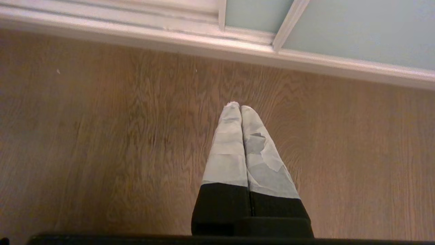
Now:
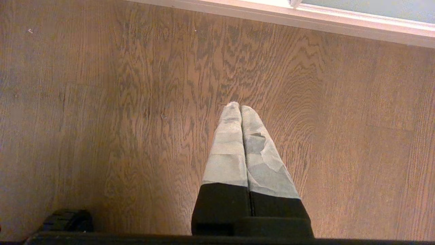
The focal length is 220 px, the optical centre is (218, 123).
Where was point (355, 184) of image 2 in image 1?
[345, 206]
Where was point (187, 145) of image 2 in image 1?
[187, 169]
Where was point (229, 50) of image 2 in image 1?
[224, 86]
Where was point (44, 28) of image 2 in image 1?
[70, 69]
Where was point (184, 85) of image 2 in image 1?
[186, 115]
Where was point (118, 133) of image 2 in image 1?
[124, 158]
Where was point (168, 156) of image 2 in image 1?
[169, 179]
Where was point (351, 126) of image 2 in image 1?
[335, 151]
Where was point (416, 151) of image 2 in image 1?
[396, 173]
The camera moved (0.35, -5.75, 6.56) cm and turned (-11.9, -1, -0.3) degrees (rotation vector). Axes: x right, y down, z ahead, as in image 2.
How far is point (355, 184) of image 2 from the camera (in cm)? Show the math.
In image 1: (345, 206)
Lens distortion: small
With the camera's turn undone = (345, 206) rotated by (11.9, 1, 0.3) degrees = (343, 158)
Parallax in y = 158 − 184 = -26 px
Pixels from centre = 158 − 123 = 35 px
Depth = (focal length × move down − pixels from centre × move ahead) / parallax = (220 × (-5.75) − 35 × 6.56) / (-26) = (-1265 − 229.6) / (-26) = -1494.6 / (-26) = 57.5 cm
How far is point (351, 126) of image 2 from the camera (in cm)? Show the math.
In image 1: (335, 151)
Lens distortion: small
With the camera's turn undone = (335, 151) rotated by (11.9, 1, 0.3) degrees = (339, 106)
Parallax in y = 106 − 126 = -20 px
Pixels from centre = 106 − 123 = -17 px
Depth = (focal length × move down − pixels from centre × move ahead) / parallax = (220 × (-5.75) − (-17) × 6.56) / (-20) = (-1265 − (-111.52)) / (-20) = -1153.48 / (-20) = 57.7 cm
